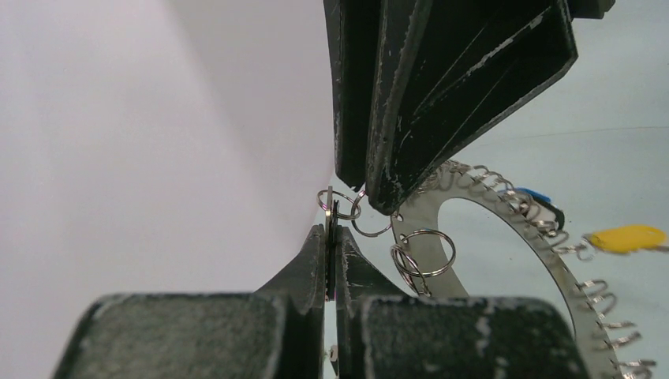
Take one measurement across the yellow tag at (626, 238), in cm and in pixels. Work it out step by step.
Actual size ≈ 2.3 cm
Edge pixels: (625, 227), (629, 252)
Size in the image = √((629 − 625)² + (252 − 227)²) = 25 px
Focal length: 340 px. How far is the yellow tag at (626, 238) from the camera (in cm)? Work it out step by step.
Depth = focal length × actual size ÷ size in the image = 340 × 2.3 ÷ 25 = 31.3 cm
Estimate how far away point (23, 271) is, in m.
0.536
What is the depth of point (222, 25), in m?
0.647
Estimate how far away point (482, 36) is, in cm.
10.1
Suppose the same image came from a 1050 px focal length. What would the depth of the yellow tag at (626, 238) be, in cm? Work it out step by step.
Depth = focal length × actual size ÷ size in the image = 1050 × 2.3 ÷ 25 = 96.6 cm
